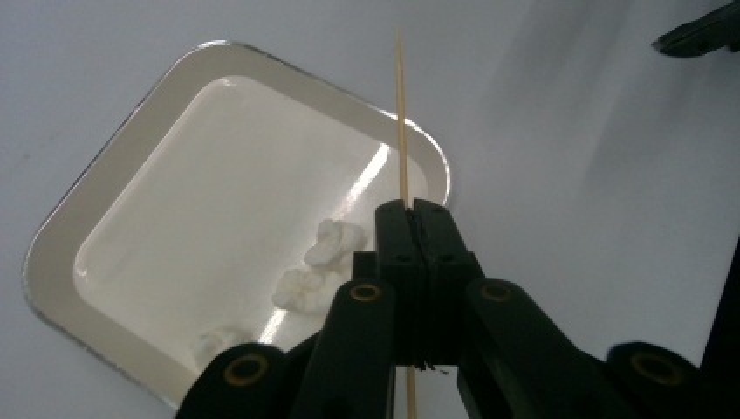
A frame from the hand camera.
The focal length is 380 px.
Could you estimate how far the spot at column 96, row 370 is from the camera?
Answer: It's 16.5 cm away.
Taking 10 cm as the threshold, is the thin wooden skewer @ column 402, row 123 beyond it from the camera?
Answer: yes
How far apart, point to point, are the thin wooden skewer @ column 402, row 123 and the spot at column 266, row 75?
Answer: That's roughly 7.7 cm.
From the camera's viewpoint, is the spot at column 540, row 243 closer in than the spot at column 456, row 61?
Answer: yes
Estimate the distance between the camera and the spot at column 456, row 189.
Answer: About 18.6 cm from the camera.
